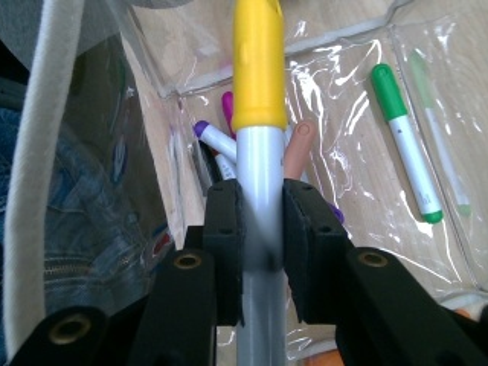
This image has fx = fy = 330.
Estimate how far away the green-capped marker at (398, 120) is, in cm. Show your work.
True size ≈ 13.4 cm
Edge pixels: (377, 64), (436, 221)
Size in the image = √((436 - 377)² + (221 - 64)²) = 168 px
Depth = focal length · true size / size in the image = 330 · 13.4 / 168 = 26.3 cm
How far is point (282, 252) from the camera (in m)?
0.100
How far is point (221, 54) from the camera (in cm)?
28.8
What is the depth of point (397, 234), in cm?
27.1
